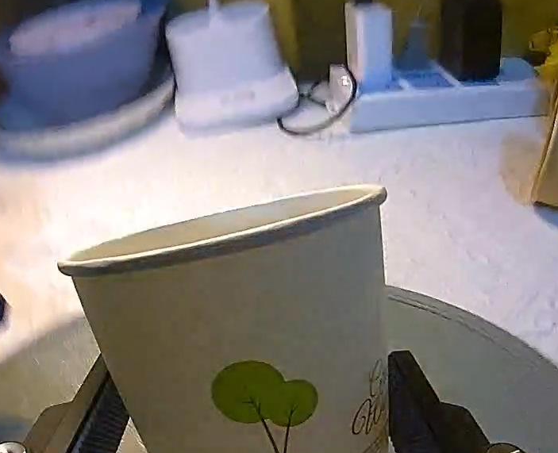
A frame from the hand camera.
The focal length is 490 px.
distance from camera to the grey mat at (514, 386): 180 mm
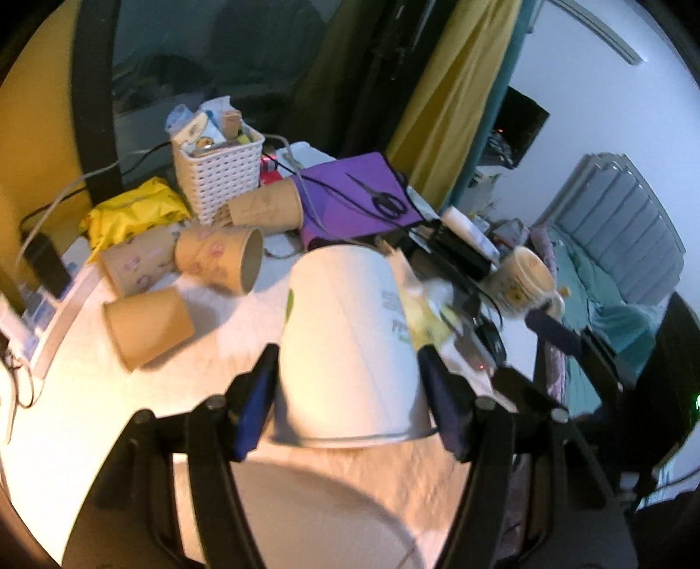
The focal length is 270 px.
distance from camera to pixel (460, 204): 1053 mm
